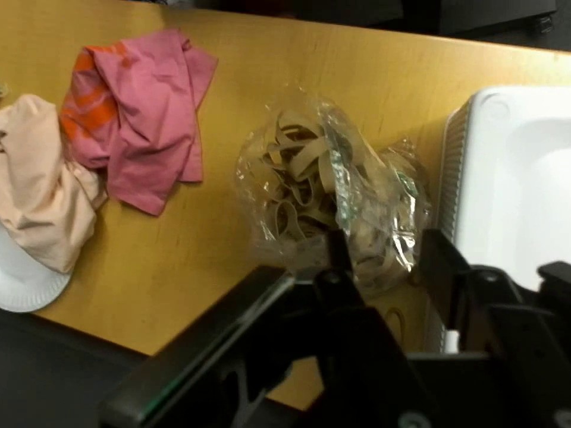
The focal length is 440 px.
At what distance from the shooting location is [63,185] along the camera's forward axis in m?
0.556

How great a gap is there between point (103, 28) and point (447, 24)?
820mm

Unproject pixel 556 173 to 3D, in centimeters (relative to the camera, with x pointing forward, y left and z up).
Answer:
(30.2, -19.4, 2.9)

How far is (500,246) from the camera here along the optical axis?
30.9 centimetres

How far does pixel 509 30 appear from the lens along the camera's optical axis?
44.28 inches

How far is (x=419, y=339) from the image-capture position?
48.3 centimetres

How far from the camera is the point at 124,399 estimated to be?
8.2 centimetres

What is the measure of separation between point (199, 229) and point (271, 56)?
0.234 m

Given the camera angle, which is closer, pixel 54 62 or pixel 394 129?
pixel 394 129

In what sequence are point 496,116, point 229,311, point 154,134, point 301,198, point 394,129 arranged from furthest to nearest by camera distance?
point 154,134, point 394,129, point 301,198, point 496,116, point 229,311

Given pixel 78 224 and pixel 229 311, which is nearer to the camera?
pixel 229 311

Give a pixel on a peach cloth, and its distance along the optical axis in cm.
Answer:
(41, 183), 54.7 cm

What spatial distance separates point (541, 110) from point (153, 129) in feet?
1.331

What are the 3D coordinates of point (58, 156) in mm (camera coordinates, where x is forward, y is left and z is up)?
(559, 280, 72)

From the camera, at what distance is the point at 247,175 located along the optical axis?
374 millimetres

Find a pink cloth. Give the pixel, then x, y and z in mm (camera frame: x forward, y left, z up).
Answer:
[157, 118], at (528, 151, 113)

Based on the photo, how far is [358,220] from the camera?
30.9 cm

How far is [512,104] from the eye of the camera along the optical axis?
0.304 m

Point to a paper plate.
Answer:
(3,267)

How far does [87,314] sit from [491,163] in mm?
567
